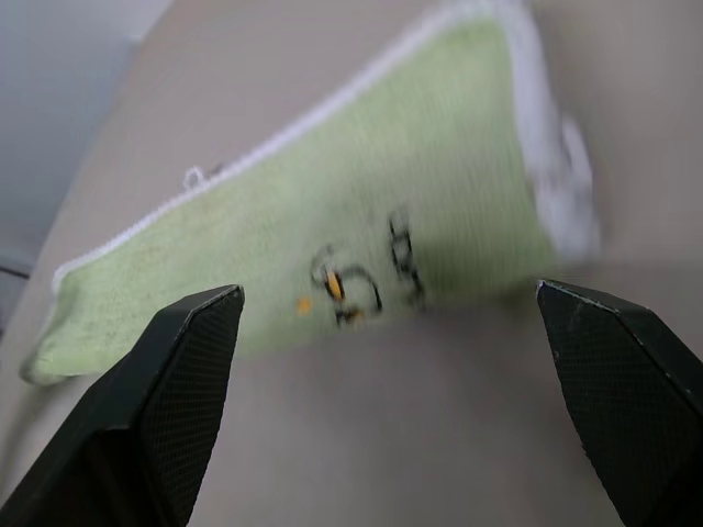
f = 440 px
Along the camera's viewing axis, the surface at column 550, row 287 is 9.2 cm out.
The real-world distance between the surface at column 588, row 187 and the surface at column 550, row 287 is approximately 3.3 cm.
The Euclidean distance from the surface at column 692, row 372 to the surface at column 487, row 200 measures 6.7 cm.
